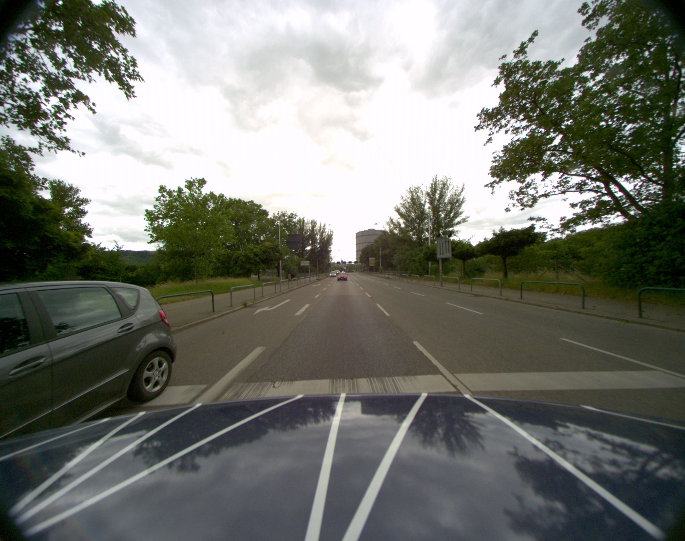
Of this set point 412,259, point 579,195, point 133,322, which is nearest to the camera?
point 133,322

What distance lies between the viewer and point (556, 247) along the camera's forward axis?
7616cm

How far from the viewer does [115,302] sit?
292 centimetres

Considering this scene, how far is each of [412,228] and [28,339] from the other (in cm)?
4575

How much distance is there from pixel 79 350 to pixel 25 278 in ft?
30.6

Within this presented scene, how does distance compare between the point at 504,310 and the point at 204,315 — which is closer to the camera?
the point at 204,315

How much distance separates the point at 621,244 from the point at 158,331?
657 inches

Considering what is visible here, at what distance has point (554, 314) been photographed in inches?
353

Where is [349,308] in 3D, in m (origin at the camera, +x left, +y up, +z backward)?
(-0.26, -1.57, -10.67)

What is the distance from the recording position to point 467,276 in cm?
2426

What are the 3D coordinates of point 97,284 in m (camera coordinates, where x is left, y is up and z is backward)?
(51.74, -2.37, -50.60)

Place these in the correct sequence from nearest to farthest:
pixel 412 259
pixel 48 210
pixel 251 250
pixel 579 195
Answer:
pixel 48 210
pixel 579 195
pixel 251 250
pixel 412 259

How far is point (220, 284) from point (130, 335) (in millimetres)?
20842

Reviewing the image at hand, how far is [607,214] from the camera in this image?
11.6m

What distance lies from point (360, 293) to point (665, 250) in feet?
47.8

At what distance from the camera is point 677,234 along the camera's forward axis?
28.5ft

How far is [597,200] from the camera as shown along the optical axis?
13890mm

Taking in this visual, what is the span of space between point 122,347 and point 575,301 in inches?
621

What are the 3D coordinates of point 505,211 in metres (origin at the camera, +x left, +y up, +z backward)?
(-11.63, 4.42, -17.29)

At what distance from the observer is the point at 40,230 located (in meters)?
6.82

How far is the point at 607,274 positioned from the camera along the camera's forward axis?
448 inches

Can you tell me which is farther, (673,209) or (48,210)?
(673,209)
